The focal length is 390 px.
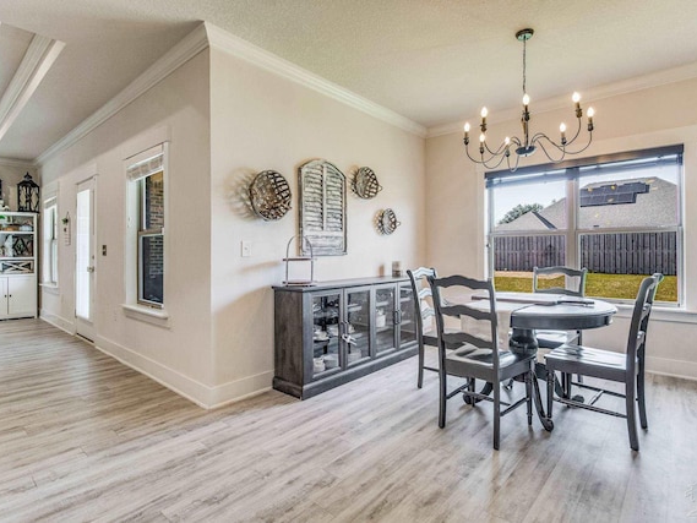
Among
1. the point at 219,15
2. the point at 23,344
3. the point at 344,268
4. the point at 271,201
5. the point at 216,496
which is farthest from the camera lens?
the point at 23,344

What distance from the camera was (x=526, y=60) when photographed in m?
3.25

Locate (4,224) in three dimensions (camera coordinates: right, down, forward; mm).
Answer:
(-5805, -621, 6819)

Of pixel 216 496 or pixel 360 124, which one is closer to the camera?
pixel 216 496

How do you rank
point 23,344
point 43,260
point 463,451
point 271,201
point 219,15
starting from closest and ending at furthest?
point 463,451, point 219,15, point 271,201, point 23,344, point 43,260

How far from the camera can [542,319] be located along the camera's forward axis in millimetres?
2265

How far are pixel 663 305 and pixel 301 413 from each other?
3463mm

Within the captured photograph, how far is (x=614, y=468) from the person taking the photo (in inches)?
78.2

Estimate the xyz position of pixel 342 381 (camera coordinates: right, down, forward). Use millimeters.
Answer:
(-48, 1022, 3338)

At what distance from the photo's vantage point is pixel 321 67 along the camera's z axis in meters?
3.44

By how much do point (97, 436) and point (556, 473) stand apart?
269 centimetres

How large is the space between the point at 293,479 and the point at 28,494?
4.11 ft

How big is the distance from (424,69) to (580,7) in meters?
1.24

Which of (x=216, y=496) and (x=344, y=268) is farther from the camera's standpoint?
(x=344, y=268)

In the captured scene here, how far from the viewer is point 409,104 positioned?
4268 millimetres

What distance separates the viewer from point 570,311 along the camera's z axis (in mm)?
2350

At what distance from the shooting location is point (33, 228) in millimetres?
6987

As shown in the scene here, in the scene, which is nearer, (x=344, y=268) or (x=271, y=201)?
(x=271, y=201)

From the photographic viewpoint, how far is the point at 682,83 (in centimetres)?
339

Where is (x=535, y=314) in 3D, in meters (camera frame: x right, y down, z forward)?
(1.12, 0.31, 2.30)

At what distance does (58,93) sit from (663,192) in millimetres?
5929

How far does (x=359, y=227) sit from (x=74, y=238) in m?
3.95

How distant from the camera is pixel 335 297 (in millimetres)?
3308
